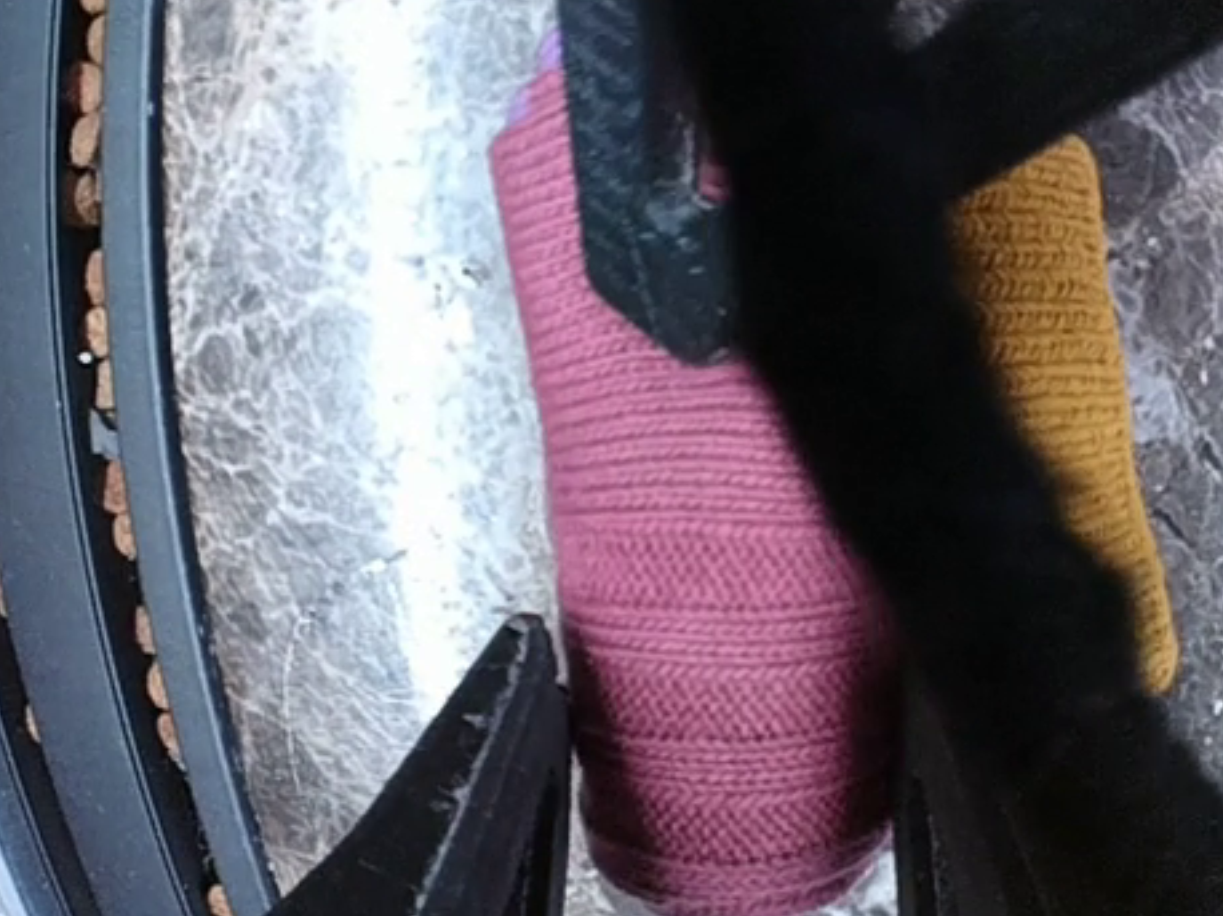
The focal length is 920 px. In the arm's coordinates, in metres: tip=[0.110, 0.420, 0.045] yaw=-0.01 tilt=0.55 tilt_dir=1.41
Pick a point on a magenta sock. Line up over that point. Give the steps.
Magenta sock: pixel (730, 639)
Spot straight below the gripper: (735, 672)
Error right in the picture ≈ -0.001 m
Error up in the picture ≈ 0.003 m
Picture right, in the arm's axes = (cos(yaw), sin(yaw)) = (cos(-0.01), sin(-0.01)) = (1.000, -0.010)
Picture up, in the arm's axes = (-sin(yaw), cos(yaw)) = (0.010, 1.000)
Move = error right × picture right + error up × picture up = -0.001 × (1.000, -0.010) + 0.003 × (0.010, 1.000) = (-0.001, 0.003) m
Target = tip + move = (0.110, 0.420) + (-0.001, 0.003) = (0.109, 0.423) m
Distance to move = √((-0.001)² + 0.003²) = 0.003 m
Lined up before the move (within 0.02 m)? 0.003 < 0.02, so yes
